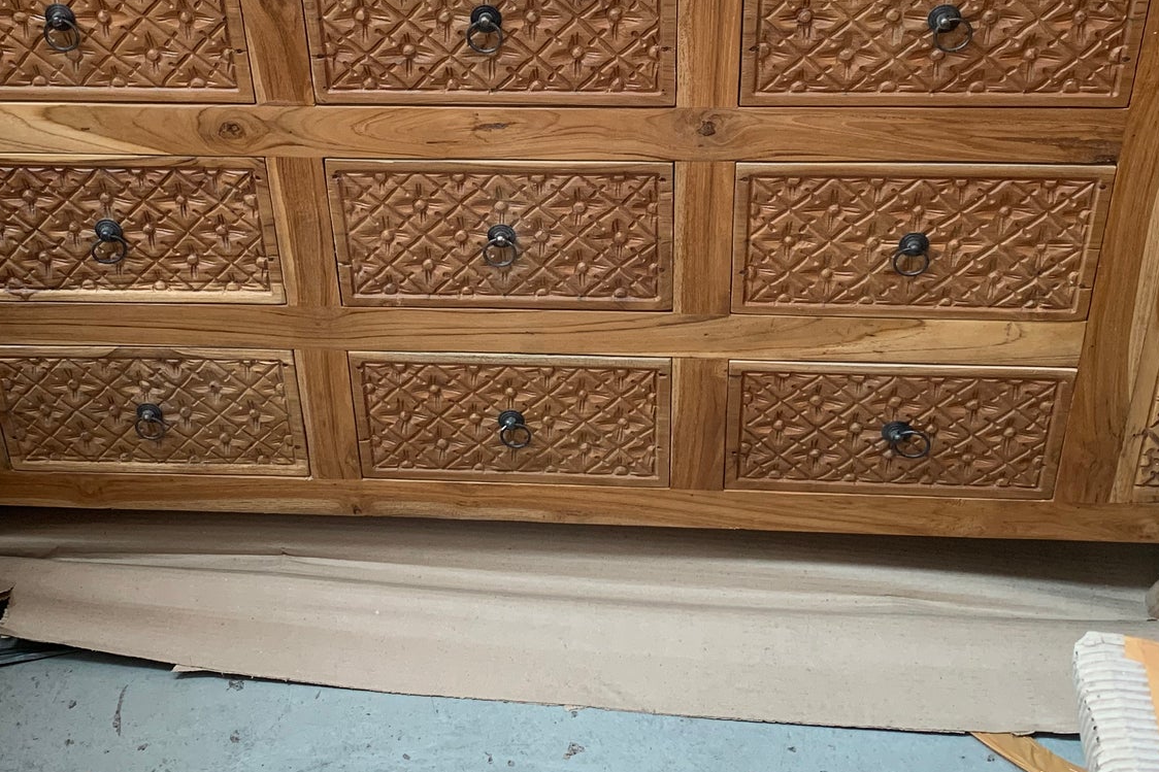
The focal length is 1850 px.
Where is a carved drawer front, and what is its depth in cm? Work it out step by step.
Pixel: (945, 14)
Edges: (746, 23), (1148, 5)
Size in the image = √((1148 - 746)² + (23 - 5)²) = 402 px
Physical size ≈ 38.2 cm
Depth = focal length · physical size / size in the image = 1850 · 38.2 / 402 = 175.8 cm
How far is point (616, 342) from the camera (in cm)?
199.0
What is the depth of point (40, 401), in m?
2.095
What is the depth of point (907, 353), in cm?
196.7
